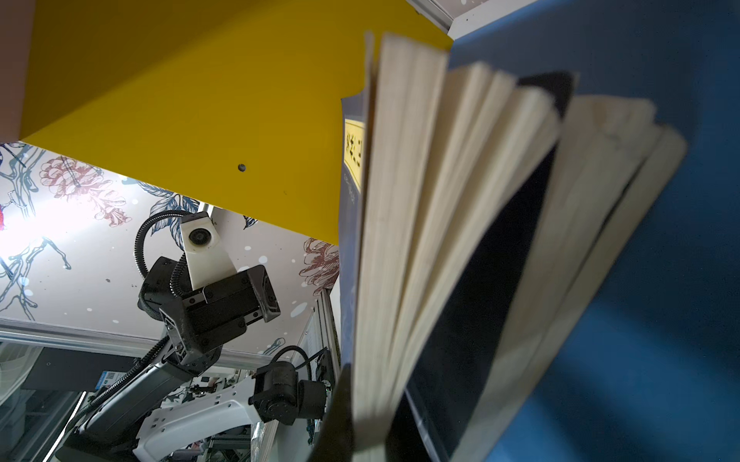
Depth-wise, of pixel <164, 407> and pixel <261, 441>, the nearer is pixel <164, 407>.
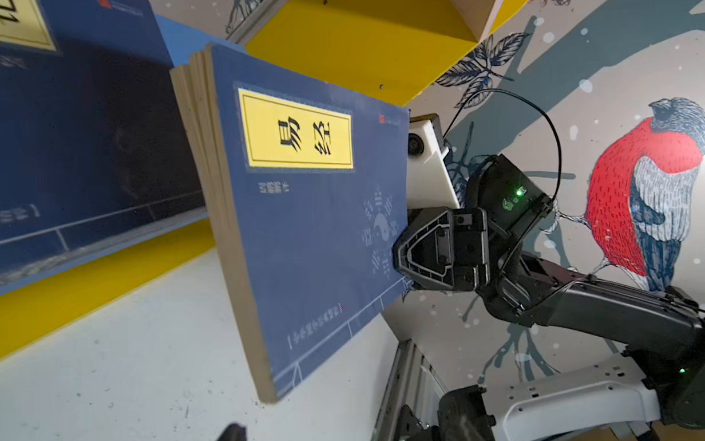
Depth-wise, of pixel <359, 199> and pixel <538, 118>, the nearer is pixel <359, 199>.
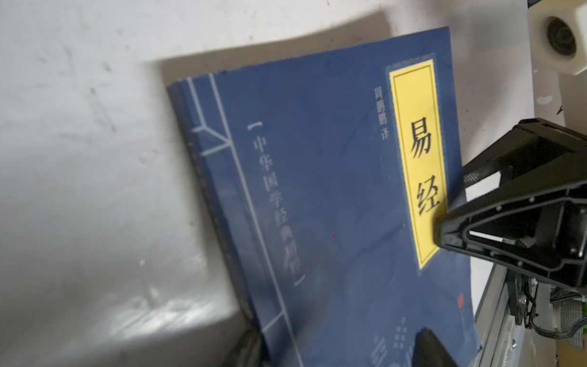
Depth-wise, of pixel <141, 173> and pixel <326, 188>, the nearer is pixel <141, 173>.
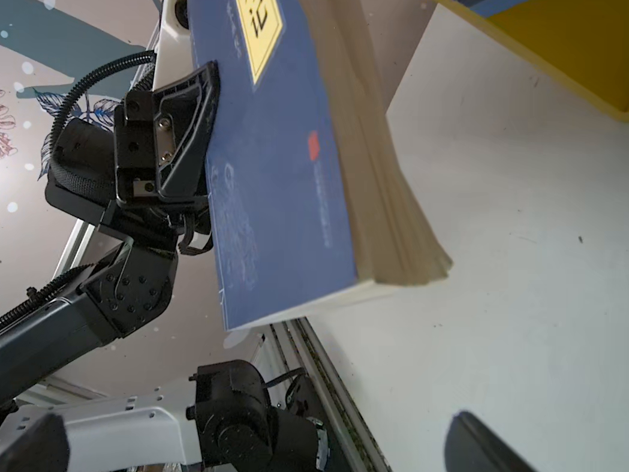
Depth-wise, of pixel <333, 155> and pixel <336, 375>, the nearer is pixel <333, 155>.
